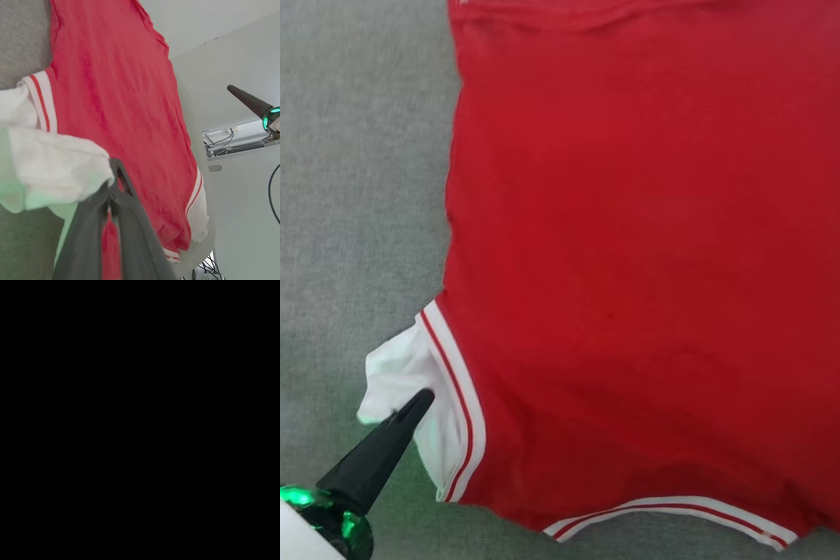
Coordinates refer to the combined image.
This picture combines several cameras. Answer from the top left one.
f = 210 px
- Camera-to-point (201, 53) range? (Unit: cm) Roughly is fine.
- ~83 centimeters
- How far off is point (30, 9) from whoever took this picture? (Unit: cm) Roughly is fine.
- ~15 centimeters
- Tell me if point (277, 48) is farther away than point (161, 82). Yes or no?
- yes
- How far back from the lens is point (108, 5)? (Unit: cm) Roughly is fine.
- ~25 centimeters
- In this picture, how far from the camera is point (231, 32)? (Unit: cm) Roughly is fine.
- ~72 centimeters
